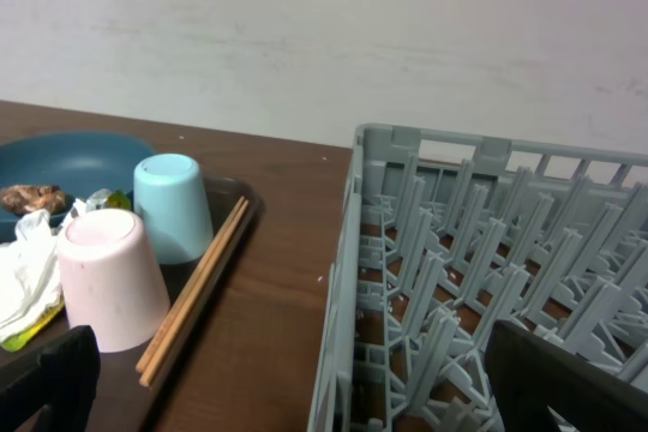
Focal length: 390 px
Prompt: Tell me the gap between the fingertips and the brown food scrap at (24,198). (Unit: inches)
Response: I estimate 16.0 inches.

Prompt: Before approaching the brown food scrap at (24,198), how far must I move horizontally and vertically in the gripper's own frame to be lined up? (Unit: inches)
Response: Shift 10.7 inches to the left and 3.1 inches down.

